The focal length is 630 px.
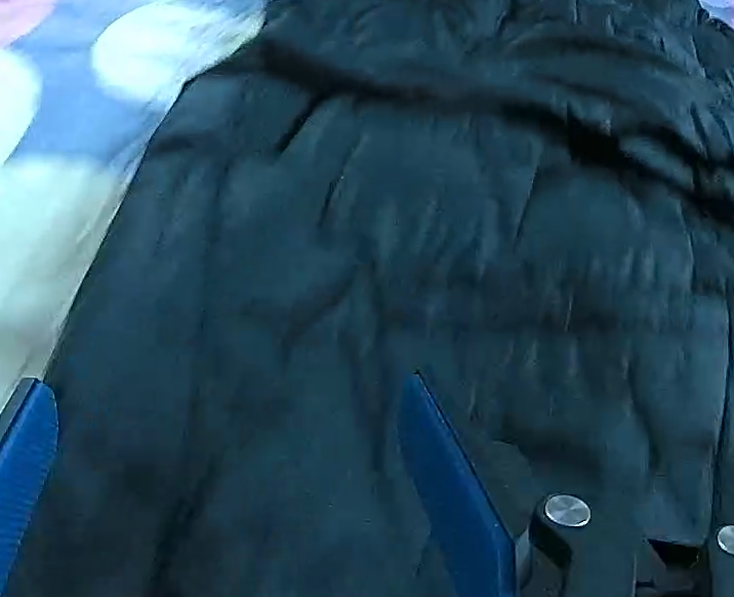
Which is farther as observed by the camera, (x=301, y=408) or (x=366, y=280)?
(x=366, y=280)

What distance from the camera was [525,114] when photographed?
0.823ft

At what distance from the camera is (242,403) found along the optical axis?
0.513 feet

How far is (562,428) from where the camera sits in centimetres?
16.9

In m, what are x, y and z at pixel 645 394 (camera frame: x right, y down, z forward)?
(0.085, 0.030, 0.177)

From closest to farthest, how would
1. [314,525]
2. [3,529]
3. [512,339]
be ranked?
[3,529], [314,525], [512,339]

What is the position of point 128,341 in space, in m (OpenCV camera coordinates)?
(-0.060, 0.012, 0.152)

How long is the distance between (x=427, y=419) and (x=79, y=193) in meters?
0.159

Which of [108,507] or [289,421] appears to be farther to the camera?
[289,421]

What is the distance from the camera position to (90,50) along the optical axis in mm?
254

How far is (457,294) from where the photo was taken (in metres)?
0.196

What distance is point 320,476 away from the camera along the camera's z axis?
15.2 centimetres

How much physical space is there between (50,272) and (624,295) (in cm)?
18.9

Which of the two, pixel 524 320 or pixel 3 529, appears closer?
pixel 3 529

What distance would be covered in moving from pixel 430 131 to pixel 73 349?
15.0 centimetres

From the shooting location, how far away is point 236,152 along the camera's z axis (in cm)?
20.6

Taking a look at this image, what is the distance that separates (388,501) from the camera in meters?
0.153

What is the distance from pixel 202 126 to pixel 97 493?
13.4cm

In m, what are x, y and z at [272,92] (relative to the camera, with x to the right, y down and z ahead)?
(-0.035, -0.078, 0.229)

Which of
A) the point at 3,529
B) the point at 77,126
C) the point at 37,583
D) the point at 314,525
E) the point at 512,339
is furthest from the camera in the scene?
the point at 77,126

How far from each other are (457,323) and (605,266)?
6.1 cm

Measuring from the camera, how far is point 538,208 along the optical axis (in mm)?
224

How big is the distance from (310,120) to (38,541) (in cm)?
16.8
